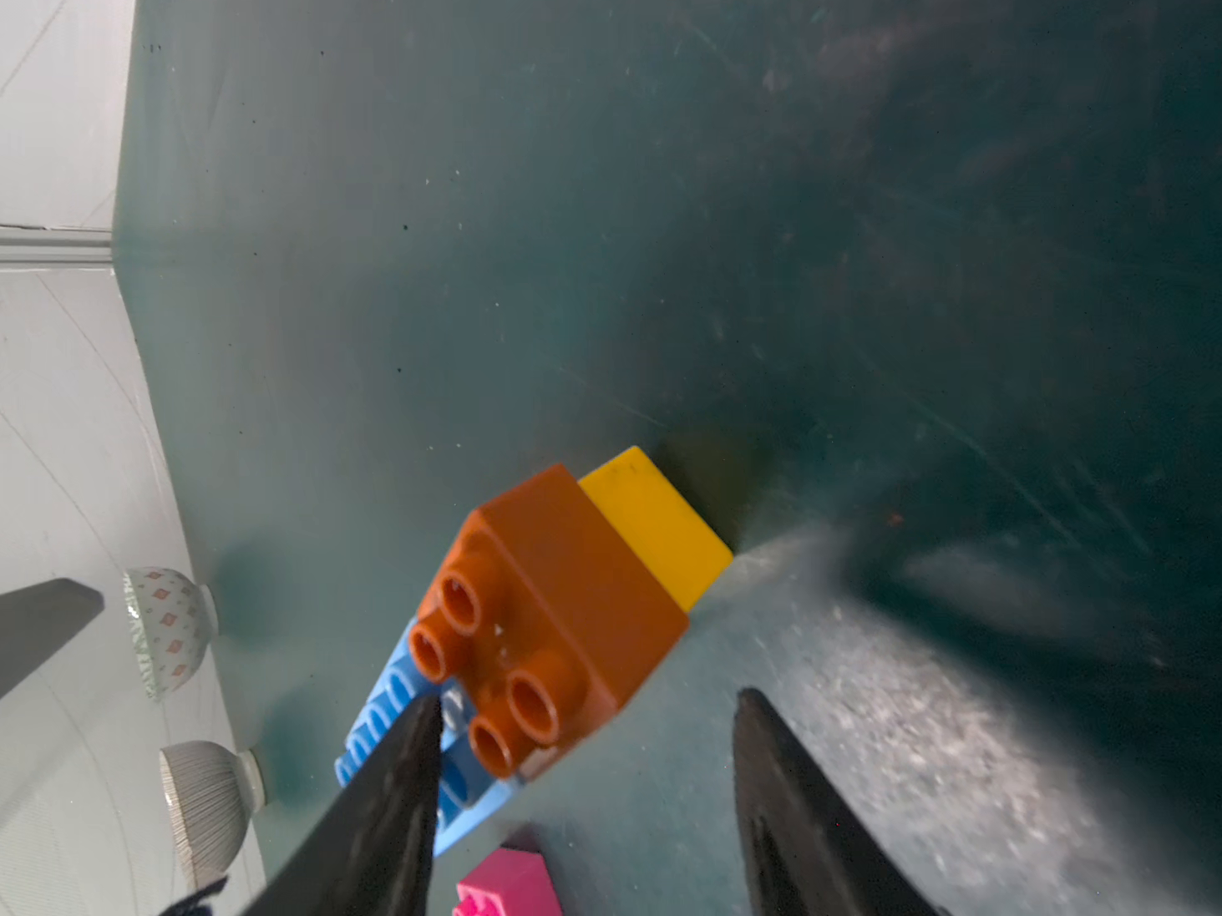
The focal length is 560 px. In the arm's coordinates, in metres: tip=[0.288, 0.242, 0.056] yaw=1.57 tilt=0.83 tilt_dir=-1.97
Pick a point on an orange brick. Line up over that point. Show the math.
Orange brick: pixel (557, 603)
Spot straight below the gripper: (571, 730)
Offset right in the image ≈ 0.005 m (measured parallel to the ground, though from here the point appears left of the landing spot)
Offset up in the image ≈ 0.027 m
Image right, in the arm's axes = (cos(yaw), sin(yaw)) = (cos(1.57), sin(1.57)) = (0.001, 1.000)
Image up, in the arm's axes = (-sin(yaw), cos(yaw)) = (-1.000, 0.001)
Move = offset right · image right + offset up · image up = 0.005 · (0.001, 1.000) + 0.027 · (-1.000, 0.001) = (-0.027, 0.005) m
Target = tip + move = (0.288, 0.242) + (-0.027, 0.005) = (0.261, 0.247) m
Length of the move = √((-0.027)² + 0.005²) = 0.027 m
Lined up before moving (within 0.02 m)? 0.027 ≥ 0.02, so no
